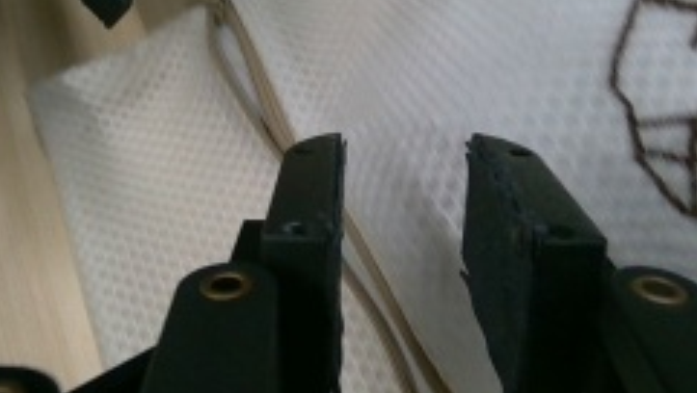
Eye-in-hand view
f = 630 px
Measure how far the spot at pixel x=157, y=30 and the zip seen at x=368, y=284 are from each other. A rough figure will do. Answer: Just about 12 centimeters.
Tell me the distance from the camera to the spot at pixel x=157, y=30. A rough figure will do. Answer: Looks like 21 centimeters.
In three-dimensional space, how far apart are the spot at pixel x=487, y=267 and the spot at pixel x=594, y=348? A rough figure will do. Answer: Approximately 2 centimeters.
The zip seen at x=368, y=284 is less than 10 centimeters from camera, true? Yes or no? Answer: No.
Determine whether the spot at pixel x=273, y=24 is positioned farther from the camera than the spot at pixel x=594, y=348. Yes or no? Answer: Yes.
